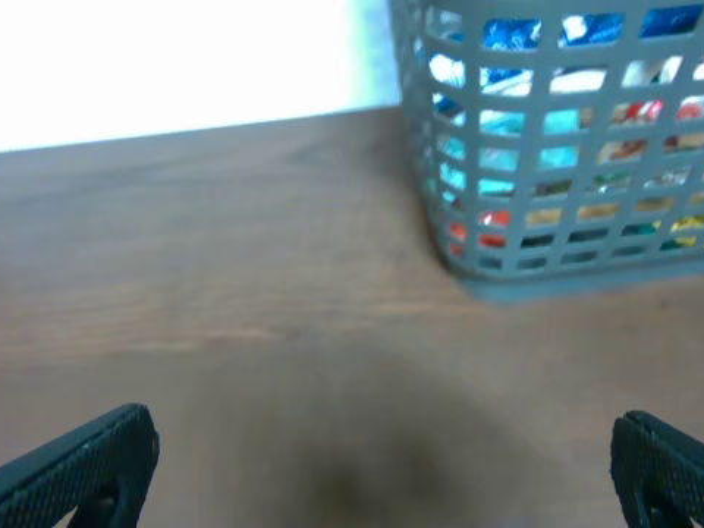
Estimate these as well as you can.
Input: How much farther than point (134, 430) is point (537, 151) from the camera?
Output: Roughly 0.158 metres
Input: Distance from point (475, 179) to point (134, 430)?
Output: Roughly 0.230 metres
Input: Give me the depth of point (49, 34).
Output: Roughly 0.543 metres
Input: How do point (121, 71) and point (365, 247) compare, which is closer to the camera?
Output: Point (365, 247)
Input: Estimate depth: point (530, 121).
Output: Roughly 0.234 metres
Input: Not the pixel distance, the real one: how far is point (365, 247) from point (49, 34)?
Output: Roughly 0.435 metres
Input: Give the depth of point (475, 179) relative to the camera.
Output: Roughly 0.275 metres
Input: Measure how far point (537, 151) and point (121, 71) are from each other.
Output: Roughly 0.518 metres
